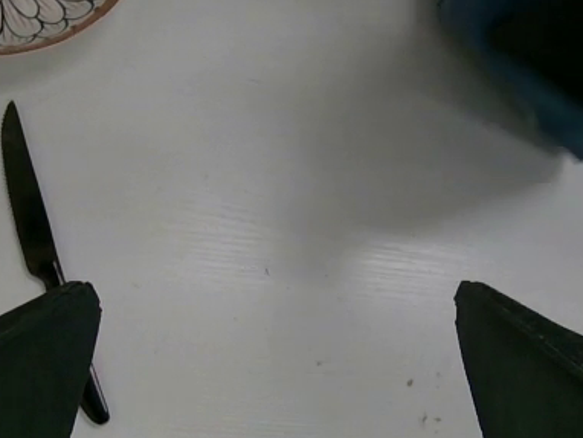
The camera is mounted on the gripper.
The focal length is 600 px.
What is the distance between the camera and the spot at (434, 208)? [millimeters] 473
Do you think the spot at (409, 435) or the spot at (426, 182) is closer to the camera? spot at (409, 435)
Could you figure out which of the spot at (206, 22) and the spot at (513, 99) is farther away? spot at (513, 99)
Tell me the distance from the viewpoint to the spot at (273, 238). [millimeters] 425
